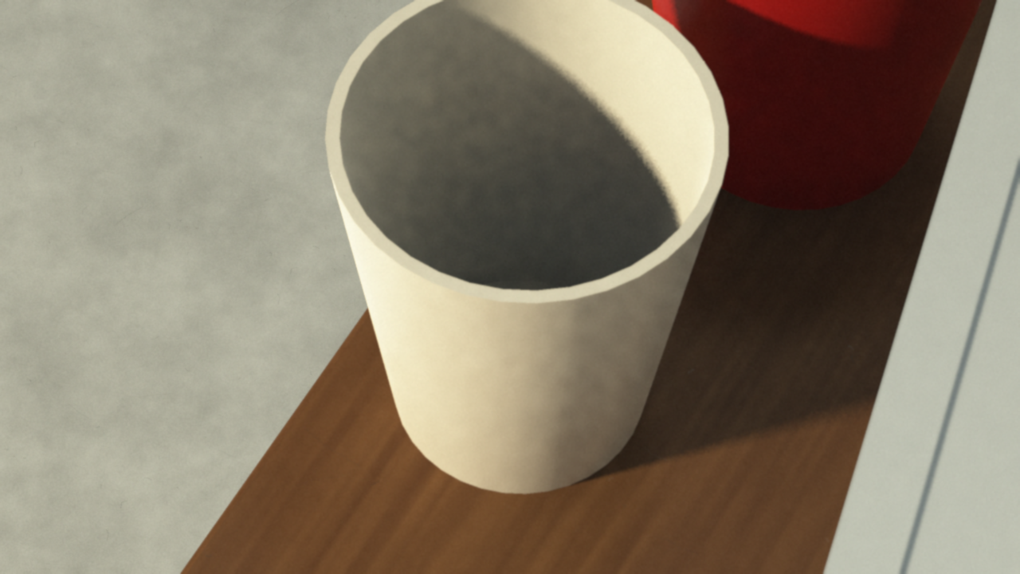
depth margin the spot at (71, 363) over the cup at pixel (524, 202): 994 mm
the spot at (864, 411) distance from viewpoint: 770 mm
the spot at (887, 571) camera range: 453 mm
